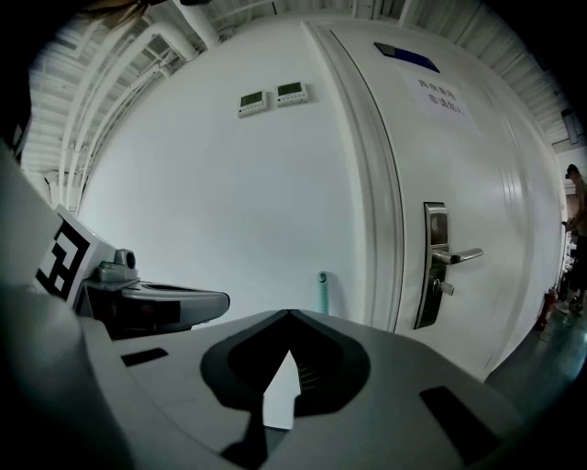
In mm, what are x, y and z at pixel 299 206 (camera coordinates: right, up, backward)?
(16, 72, -313)

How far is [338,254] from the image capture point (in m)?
0.306

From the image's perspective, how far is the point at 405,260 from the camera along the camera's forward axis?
0.274 metres

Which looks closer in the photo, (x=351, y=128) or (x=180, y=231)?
(x=351, y=128)

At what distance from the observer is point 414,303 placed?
27.4 centimetres

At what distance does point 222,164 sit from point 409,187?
19.24 inches

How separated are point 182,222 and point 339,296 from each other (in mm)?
504

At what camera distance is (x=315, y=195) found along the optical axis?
0.306 m

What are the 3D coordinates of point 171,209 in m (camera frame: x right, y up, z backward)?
(-0.417, 0.095, -0.381)

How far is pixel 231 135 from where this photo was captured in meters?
0.329

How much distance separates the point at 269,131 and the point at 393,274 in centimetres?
47.2

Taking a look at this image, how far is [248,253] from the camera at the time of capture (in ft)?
1.115

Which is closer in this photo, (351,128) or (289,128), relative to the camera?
(351,128)

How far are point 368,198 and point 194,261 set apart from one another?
1.620 feet

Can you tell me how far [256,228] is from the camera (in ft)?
1.091

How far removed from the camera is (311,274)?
12.55 inches
